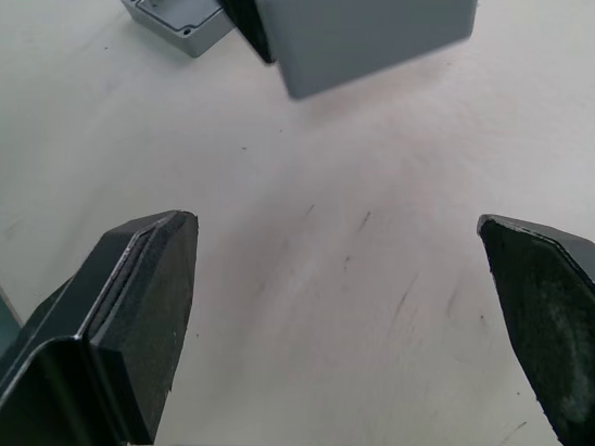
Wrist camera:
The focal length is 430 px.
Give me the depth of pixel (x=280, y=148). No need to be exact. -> Its depth is about 8 in.
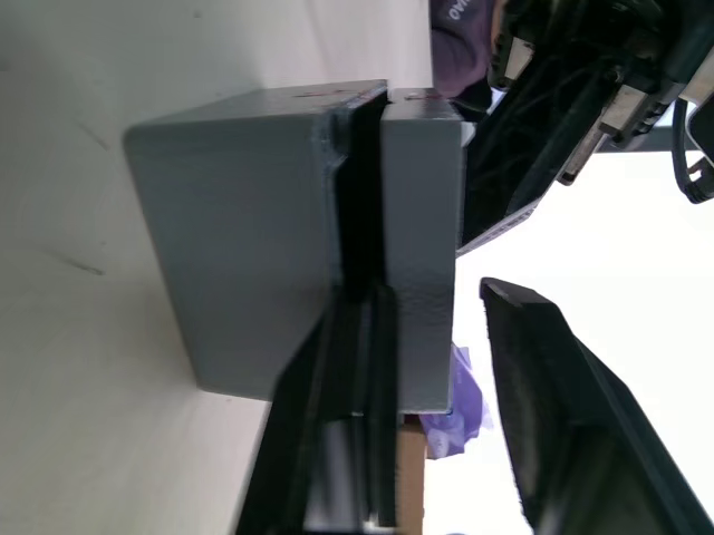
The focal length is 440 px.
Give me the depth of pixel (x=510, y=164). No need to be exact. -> Its depth is about 5 in.
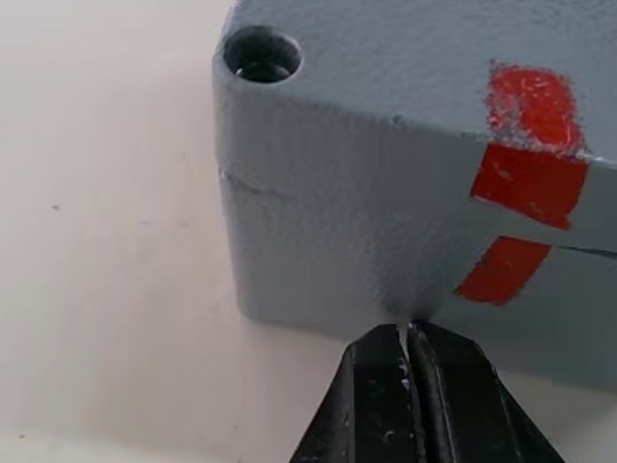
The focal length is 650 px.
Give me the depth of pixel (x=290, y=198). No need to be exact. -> Its depth is about 3 in.
